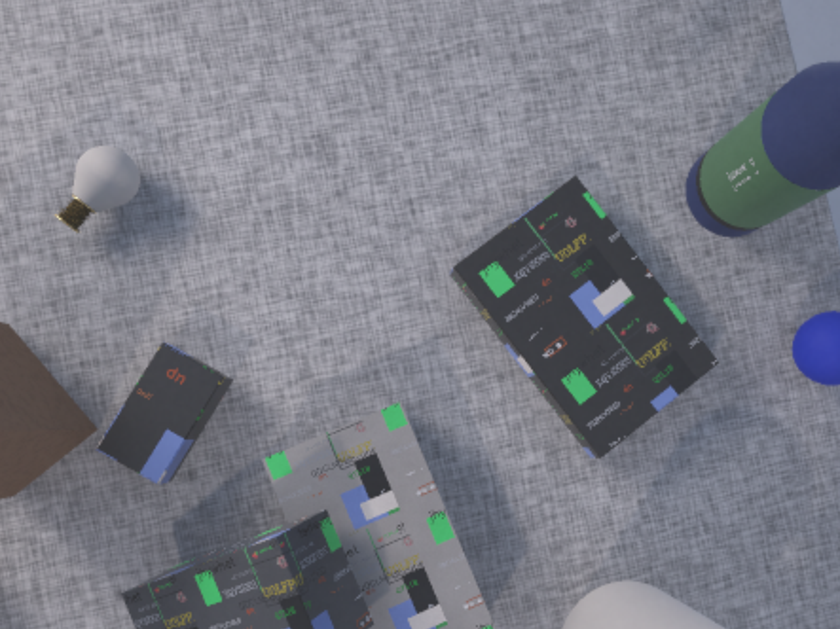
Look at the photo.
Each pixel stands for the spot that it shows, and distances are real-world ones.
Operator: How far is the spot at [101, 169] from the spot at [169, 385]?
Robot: approximately 10.9 centimeters
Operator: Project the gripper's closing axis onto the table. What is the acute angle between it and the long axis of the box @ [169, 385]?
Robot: approximately 60 degrees
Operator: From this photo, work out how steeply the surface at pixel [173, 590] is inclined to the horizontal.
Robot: approximately 32 degrees
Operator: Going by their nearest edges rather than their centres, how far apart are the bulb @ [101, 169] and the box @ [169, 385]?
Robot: approximately 7.1 centimeters
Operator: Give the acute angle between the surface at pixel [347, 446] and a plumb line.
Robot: approximately 90 degrees
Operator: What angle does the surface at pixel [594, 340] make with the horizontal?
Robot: approximately 0 degrees
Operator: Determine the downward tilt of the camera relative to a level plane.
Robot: approximately 81 degrees
